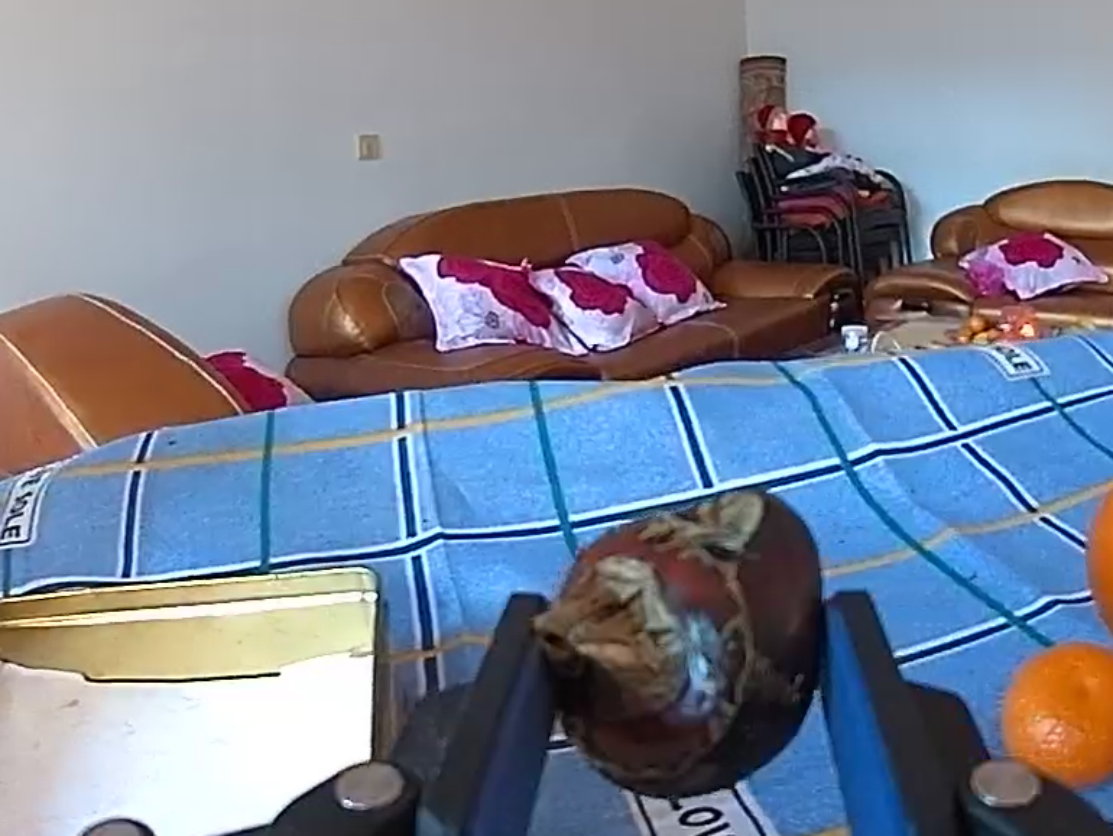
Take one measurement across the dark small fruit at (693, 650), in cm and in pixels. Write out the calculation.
Actual size ≈ 3.8 cm
Edges: (653, 515), (733, 782)
Apparent size = sqrt((733 - 653)^2 + (782 - 515)^2) = 279 px
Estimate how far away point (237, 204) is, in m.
2.442
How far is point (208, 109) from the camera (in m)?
2.313
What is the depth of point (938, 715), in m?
0.090
